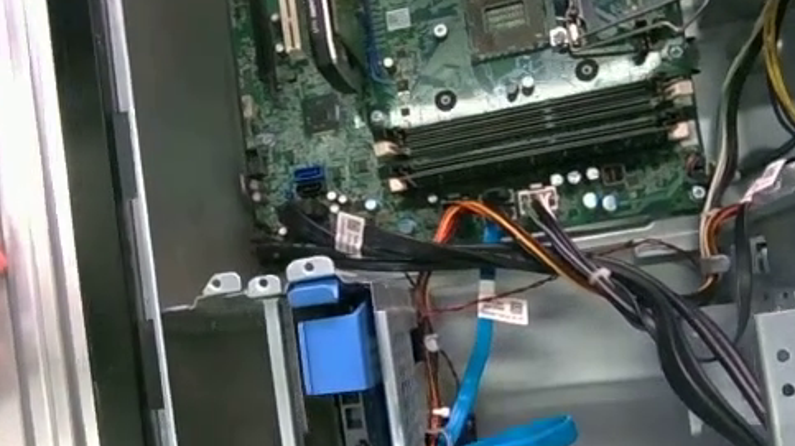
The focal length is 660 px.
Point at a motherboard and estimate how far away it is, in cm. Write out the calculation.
Location: (440, 50)
Edge pixels: (237, 67), (695, 67)
Apparent size = 695 - 237 = 458 px
Actual size: about 25.4 cm
Depth = focal length * actual size / apparent size = 660 * 25.4 / 458 = 36.6 cm
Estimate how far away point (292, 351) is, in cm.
24.1
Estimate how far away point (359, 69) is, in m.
0.349
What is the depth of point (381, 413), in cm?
23.7
